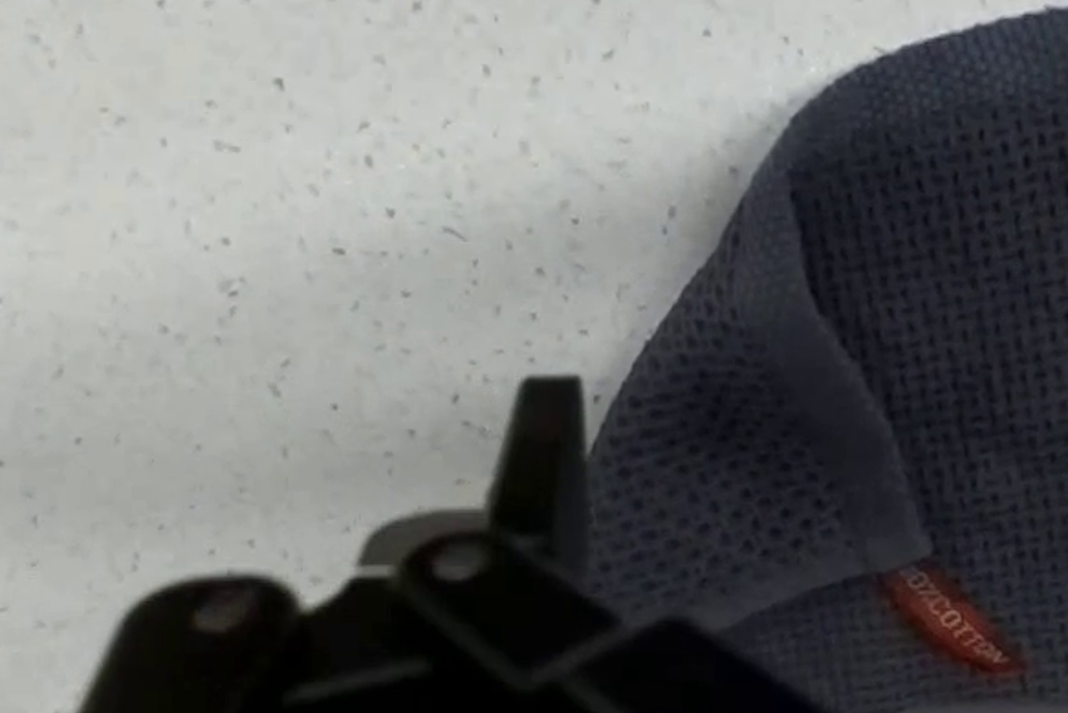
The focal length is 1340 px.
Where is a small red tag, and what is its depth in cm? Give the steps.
Position in the image: (953, 616)
Endpoints: (898, 572), (999, 673)
Apparent span = √((999 - 898)² + (673 - 572)²) = 143 px
Real span ≈ 3.5 cm
Depth = focal length · real span / apparent span = 1340 · 3.5 / 143 = 32.8 cm
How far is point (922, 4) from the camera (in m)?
0.29
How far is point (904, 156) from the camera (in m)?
0.30
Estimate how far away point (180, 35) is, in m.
0.32
